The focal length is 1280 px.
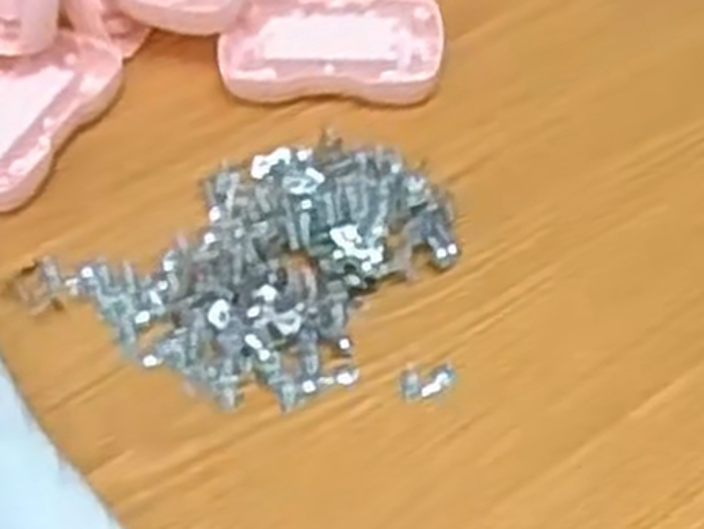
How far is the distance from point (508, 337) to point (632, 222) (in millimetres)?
72

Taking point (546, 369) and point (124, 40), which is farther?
point (124, 40)

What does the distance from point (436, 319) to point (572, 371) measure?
0.165ft

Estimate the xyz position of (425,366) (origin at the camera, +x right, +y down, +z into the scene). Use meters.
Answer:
(0.025, 0.034, 0.431)

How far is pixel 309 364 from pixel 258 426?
0.093 feet

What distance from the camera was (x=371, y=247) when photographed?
457 millimetres

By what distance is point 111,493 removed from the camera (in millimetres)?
402

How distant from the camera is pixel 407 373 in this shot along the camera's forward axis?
16.85 inches

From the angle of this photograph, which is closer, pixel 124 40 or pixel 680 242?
pixel 680 242

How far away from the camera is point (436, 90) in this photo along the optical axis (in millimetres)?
521

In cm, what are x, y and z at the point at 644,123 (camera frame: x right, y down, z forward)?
(11.6, -5.6, 50.3)

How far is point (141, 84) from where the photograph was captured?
1.716 feet

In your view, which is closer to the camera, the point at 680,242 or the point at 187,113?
the point at 680,242

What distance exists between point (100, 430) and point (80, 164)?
0.124 metres

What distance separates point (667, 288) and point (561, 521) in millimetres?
101

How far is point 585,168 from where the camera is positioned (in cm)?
48.9

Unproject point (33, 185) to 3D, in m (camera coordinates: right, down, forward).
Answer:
(-0.120, -0.030, 0.490)

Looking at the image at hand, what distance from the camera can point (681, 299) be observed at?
1.456 ft

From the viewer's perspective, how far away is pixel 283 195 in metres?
0.475

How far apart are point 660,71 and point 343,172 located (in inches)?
5.62

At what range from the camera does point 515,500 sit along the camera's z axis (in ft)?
1.306
